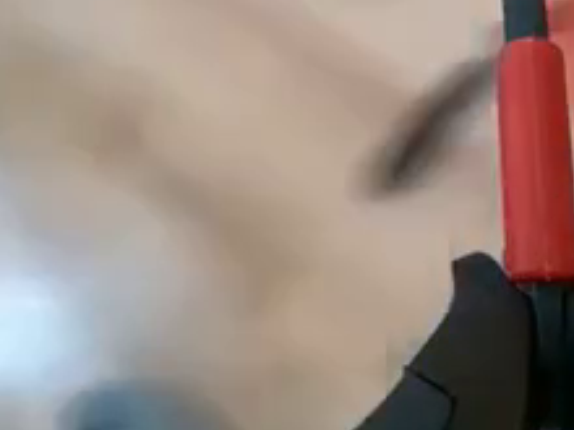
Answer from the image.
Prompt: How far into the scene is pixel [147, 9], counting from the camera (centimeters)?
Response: Around 33.4 cm.

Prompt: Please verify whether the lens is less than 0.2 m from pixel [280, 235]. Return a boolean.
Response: False

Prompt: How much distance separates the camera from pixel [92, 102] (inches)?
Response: Somewhere near 14.2 in.

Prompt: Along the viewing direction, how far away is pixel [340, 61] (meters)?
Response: 0.255 m or so.

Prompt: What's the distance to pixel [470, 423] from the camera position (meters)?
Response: Approximately 0.065 m.

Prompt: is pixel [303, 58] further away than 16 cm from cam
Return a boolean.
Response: True

